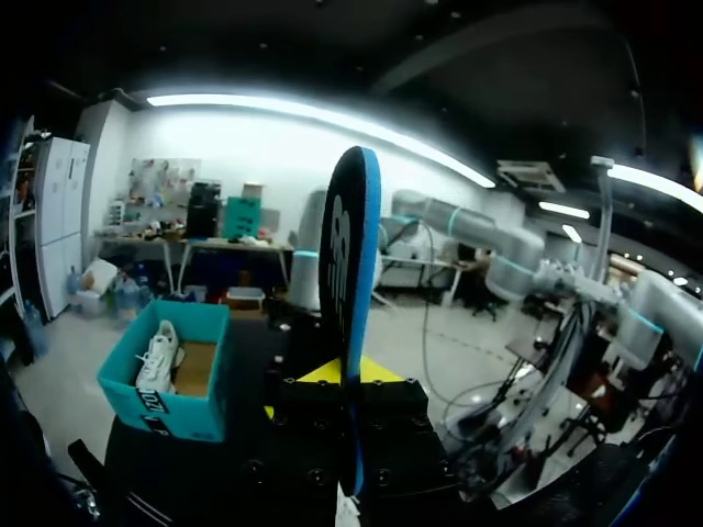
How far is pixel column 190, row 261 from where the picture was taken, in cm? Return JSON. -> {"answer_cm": 229.1}
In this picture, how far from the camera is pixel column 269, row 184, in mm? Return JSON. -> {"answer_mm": 2773}
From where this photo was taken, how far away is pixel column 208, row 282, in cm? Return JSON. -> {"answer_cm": 238.7}
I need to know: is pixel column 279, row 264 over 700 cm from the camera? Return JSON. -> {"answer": false}
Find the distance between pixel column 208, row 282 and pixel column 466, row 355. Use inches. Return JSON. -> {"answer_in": 123.7}
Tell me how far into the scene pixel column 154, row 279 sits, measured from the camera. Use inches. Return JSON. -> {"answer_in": 83.8}
